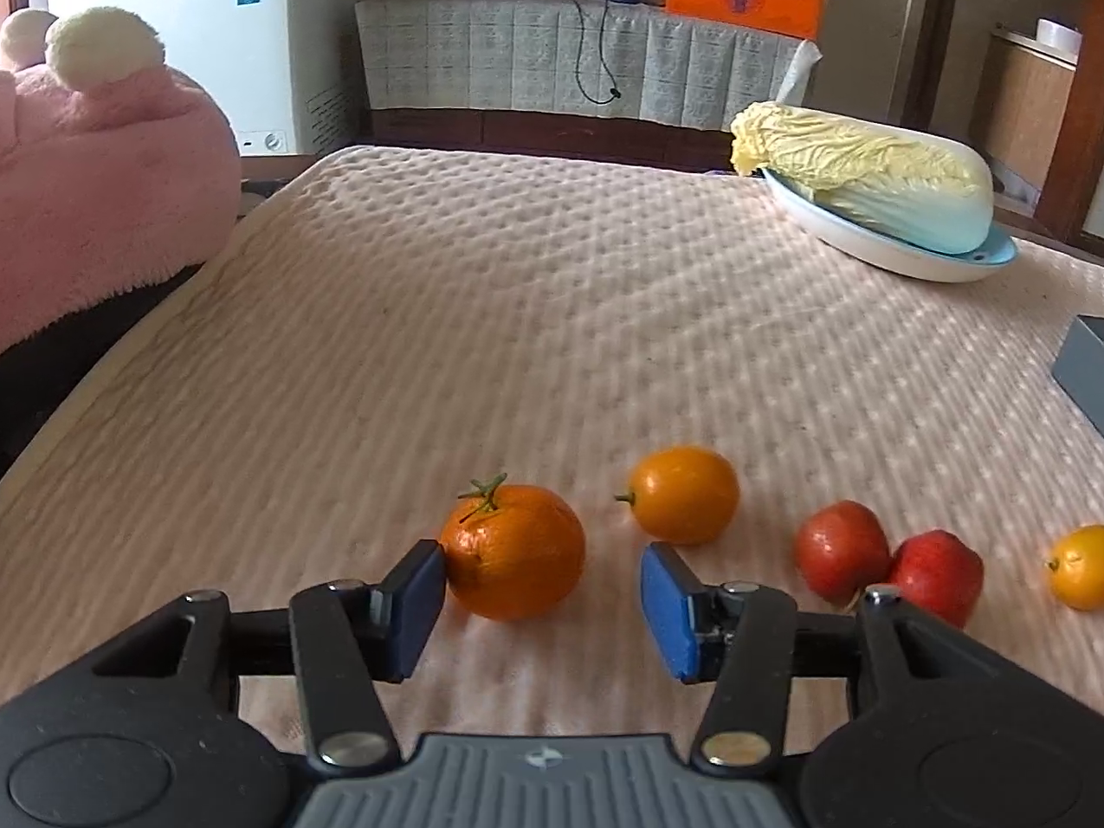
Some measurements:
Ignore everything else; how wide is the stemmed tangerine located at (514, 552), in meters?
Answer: Something like 0.036 meters.
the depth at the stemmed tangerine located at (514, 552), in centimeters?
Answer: It's 14.4 centimeters away.
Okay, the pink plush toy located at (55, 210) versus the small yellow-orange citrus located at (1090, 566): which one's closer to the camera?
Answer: It looks like the small yellow-orange citrus is nearer.
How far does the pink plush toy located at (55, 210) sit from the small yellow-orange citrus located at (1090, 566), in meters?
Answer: I'd say 0.418 meters.
